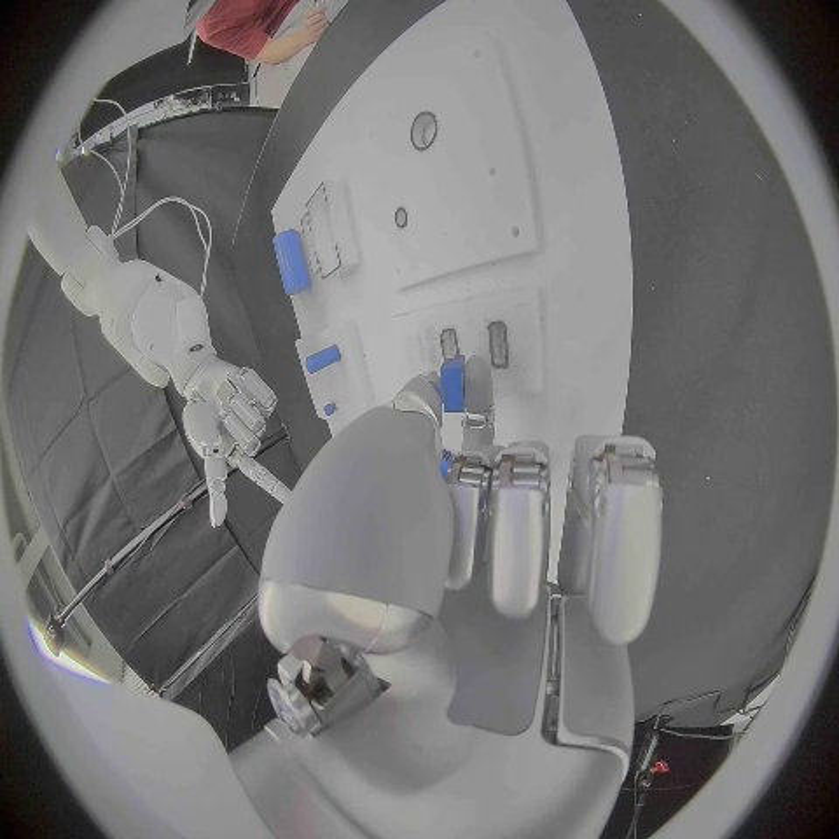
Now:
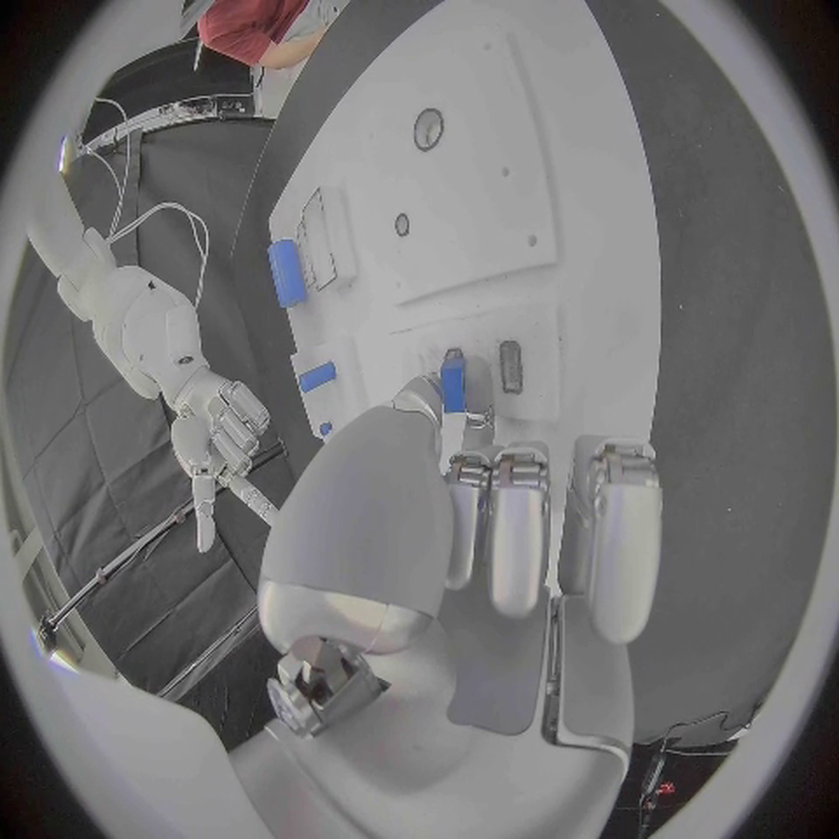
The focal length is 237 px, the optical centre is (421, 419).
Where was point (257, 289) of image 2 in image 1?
[261, 277]
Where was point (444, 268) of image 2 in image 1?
[439, 257]
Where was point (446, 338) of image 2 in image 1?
[441, 319]
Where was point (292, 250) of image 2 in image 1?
[297, 240]
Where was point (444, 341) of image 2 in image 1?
[439, 323]
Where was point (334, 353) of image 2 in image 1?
[338, 337]
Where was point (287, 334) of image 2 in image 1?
[291, 320]
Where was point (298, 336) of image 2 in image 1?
[301, 322]
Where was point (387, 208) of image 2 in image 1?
[387, 201]
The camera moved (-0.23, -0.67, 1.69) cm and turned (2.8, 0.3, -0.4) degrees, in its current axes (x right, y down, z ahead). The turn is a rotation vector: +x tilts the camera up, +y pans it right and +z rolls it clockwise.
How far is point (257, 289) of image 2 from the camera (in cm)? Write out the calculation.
In image 1: (261, 277)
Lens distortion: too large to triangulate
Depth by eye ≈ 37.5 cm
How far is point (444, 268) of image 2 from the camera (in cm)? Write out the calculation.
In image 1: (439, 257)
Lens distortion: too large to triangulate
Depth by eye ≈ 12.7 cm
